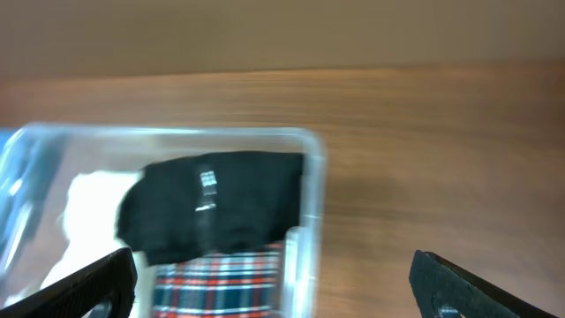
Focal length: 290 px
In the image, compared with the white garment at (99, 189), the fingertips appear lower.
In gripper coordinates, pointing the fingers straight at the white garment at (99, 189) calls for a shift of 9 in left and 5 in down.
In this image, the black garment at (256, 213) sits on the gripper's left.
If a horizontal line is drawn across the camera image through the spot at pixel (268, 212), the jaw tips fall below it.
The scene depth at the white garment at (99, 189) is 14 in.
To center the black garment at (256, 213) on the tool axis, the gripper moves 1 in left and 4 in down.
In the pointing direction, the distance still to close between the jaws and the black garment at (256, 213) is 6 in.
